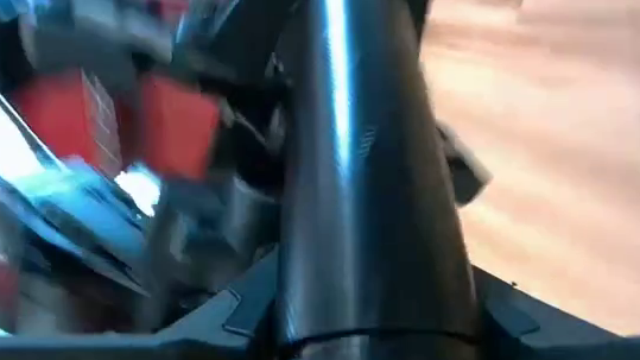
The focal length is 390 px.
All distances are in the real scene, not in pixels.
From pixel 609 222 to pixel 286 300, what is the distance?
34.1 centimetres

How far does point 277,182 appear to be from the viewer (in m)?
0.115

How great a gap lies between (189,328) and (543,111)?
1.214 feet

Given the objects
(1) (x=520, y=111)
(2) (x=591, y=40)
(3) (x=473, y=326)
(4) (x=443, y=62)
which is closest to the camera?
(3) (x=473, y=326)

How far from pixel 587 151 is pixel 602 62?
71 mm

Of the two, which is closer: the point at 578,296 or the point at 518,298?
the point at 518,298

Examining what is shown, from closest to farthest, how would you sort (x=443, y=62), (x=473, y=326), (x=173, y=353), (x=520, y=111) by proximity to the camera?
(x=173, y=353), (x=473, y=326), (x=520, y=111), (x=443, y=62)

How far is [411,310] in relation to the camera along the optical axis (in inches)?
2.34

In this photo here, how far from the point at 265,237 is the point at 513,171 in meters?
0.328

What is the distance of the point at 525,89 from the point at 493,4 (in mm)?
90

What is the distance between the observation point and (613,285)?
12.13 inches

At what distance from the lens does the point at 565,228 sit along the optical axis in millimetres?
336

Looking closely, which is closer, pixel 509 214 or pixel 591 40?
pixel 591 40

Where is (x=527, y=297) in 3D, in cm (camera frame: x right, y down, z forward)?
(3.8, 2.2, 6.9)

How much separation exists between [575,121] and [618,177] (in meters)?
0.056

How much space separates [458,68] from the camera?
1.345 ft

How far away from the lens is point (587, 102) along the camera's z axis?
0.313 metres

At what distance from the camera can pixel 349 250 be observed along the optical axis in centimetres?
6.6

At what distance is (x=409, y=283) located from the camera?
0.062 metres

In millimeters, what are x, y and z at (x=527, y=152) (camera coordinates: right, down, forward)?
(196, -26, 360)

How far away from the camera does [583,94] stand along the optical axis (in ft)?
1.032

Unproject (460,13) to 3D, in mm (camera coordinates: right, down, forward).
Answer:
(145, -172, 400)

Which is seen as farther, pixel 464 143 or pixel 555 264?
pixel 464 143
